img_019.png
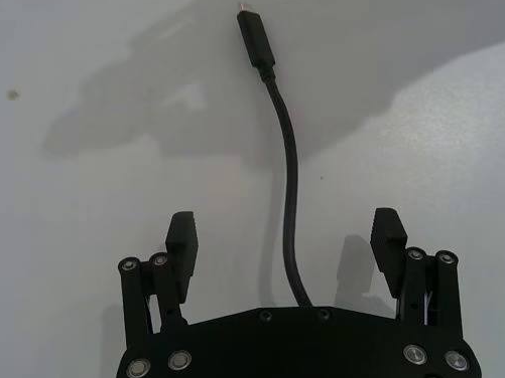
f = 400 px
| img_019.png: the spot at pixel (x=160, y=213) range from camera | 22 centimeters |
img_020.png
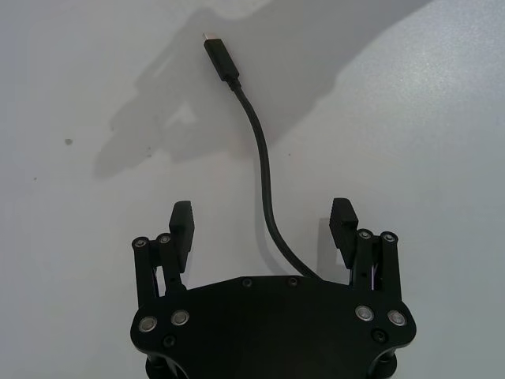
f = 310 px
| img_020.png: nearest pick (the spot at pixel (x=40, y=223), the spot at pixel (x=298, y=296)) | the spot at pixel (x=298, y=296) |
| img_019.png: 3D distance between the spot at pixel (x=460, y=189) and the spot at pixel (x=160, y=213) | 16 centimeters |
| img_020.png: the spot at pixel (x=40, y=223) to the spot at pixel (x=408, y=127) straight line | 29 centimeters |
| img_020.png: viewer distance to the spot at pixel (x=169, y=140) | 24 centimeters |
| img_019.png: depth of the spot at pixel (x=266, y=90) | 24 centimeters |
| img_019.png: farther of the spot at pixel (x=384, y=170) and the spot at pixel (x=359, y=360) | the spot at pixel (x=384, y=170) |
